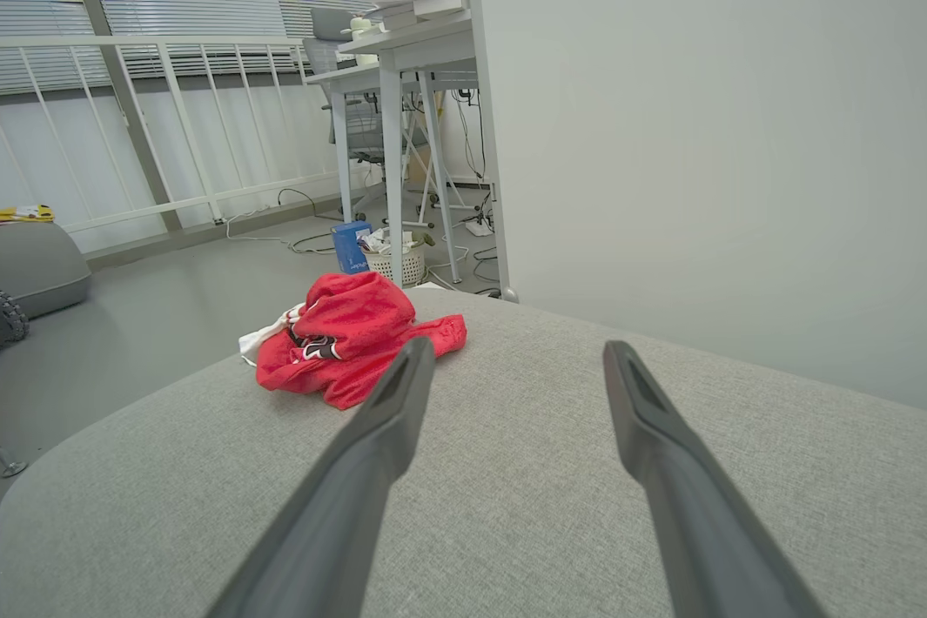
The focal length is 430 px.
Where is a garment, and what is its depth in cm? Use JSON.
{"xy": [343, 339], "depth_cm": 35.5}
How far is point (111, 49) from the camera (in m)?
2.092
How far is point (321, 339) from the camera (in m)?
0.367
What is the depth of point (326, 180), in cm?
309.2
